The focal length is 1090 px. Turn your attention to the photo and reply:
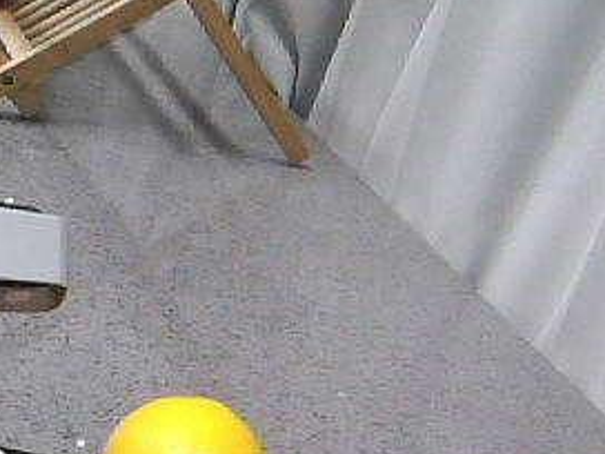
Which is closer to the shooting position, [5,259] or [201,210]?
[5,259]

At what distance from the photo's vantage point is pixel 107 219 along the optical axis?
0.720m

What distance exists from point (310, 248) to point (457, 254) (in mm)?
131

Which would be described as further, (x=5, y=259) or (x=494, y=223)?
(x=494, y=223)

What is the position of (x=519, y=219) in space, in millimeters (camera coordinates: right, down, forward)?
(162, -6, 811)

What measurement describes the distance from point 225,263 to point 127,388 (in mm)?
181

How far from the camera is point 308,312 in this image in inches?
27.21

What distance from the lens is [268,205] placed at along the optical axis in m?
0.829

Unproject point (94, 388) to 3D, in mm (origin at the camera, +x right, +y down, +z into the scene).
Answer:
(-104, 81, 541)

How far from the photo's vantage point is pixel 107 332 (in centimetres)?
59.4

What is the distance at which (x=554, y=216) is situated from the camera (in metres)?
0.775

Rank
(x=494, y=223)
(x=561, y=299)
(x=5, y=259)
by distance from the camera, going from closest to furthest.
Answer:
(x=5, y=259) → (x=561, y=299) → (x=494, y=223)

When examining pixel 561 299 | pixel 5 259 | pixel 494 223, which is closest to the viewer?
pixel 5 259

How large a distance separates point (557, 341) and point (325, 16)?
415 mm

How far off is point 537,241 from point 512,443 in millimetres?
203

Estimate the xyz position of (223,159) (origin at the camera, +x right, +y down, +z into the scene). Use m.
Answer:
(-0.064, -0.055, 0.891)

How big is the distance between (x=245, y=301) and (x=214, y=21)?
257mm

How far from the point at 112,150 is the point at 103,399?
1.094ft

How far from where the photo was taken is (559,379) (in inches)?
28.35

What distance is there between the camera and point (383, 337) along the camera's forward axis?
0.695 m

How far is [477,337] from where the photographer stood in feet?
2.430

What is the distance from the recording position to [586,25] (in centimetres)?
77.4
